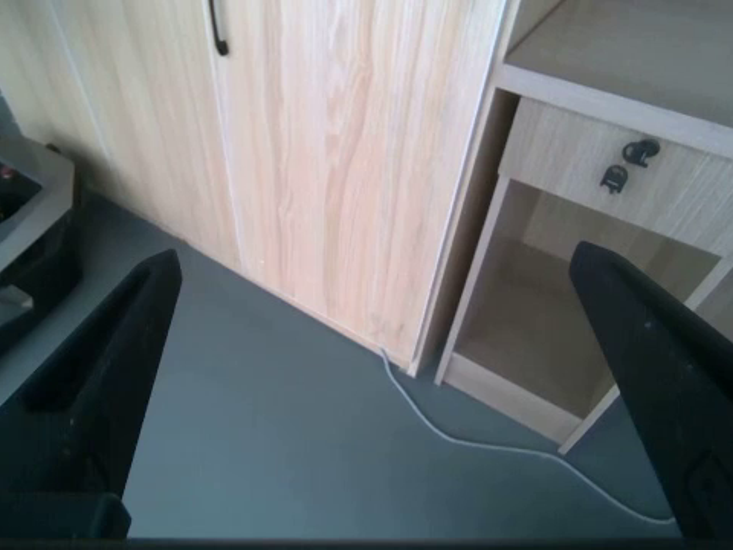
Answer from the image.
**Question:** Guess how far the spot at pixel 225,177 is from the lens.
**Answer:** Roughly 943 mm.

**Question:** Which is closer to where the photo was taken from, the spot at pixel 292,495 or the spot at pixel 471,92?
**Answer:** The spot at pixel 471,92.

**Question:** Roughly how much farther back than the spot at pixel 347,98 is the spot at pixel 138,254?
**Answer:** Roughly 480 mm.

